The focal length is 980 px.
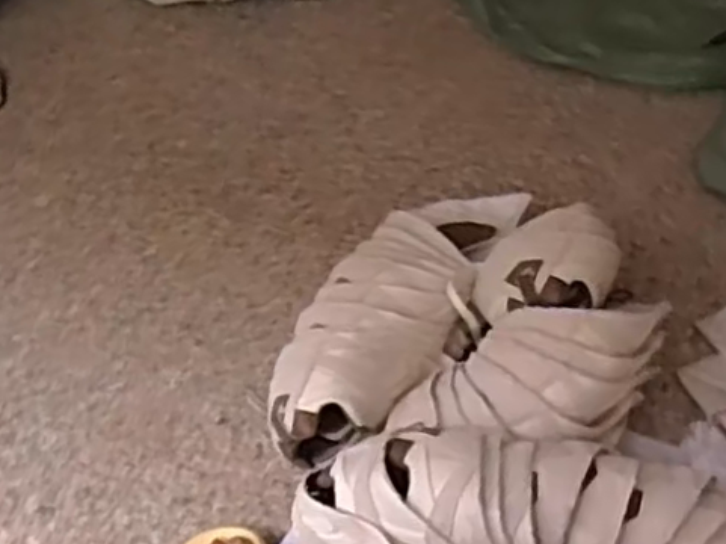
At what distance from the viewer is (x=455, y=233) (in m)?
1.133

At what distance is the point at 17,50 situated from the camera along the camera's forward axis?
60.93 inches

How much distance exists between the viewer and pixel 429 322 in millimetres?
1035

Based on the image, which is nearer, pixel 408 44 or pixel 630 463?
pixel 630 463

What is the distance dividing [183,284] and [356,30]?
58.2 cm

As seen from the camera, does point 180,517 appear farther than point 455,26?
No

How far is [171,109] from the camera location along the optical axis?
145.4 centimetres

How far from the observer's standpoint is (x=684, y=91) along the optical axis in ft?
4.826

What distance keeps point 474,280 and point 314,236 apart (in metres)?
0.269

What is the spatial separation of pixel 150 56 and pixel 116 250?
43.6 cm

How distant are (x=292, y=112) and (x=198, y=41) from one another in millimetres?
242

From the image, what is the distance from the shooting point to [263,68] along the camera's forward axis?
1.516m

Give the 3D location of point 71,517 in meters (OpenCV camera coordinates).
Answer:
(-0.295, 0.248, 0.982)

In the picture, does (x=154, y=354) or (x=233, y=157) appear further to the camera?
(x=233, y=157)

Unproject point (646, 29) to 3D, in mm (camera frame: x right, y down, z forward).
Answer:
(468, -399, 1633)

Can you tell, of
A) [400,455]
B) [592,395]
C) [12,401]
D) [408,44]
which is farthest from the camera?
[408,44]

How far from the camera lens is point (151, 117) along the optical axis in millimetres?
1439

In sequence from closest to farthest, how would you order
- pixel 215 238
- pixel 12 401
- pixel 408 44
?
pixel 12 401, pixel 215 238, pixel 408 44

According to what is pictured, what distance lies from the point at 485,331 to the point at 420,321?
0.230 ft

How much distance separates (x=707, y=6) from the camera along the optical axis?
161.9cm

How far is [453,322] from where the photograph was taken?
104.6cm

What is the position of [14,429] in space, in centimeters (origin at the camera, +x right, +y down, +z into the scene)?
(-37.9, 17.2, 105.8)

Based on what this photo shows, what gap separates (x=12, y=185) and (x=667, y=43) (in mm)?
1048
